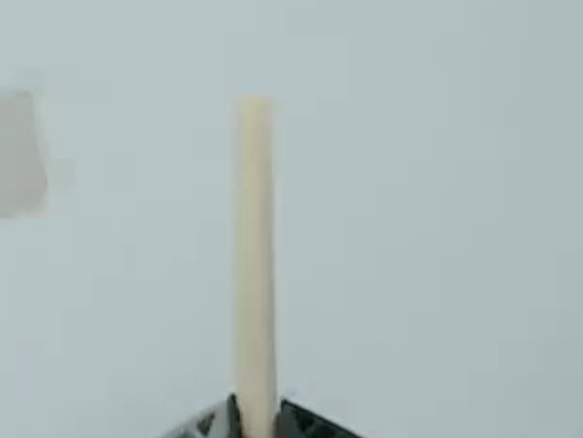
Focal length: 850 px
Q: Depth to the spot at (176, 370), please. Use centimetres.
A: 46.4 centimetres
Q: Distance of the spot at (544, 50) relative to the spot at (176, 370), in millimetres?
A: 337 millimetres
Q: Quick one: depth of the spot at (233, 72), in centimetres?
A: 45.6 centimetres
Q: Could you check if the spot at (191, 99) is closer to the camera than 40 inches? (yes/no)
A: yes
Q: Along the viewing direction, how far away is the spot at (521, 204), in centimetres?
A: 60.7 centimetres
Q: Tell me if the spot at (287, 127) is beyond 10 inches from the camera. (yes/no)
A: yes
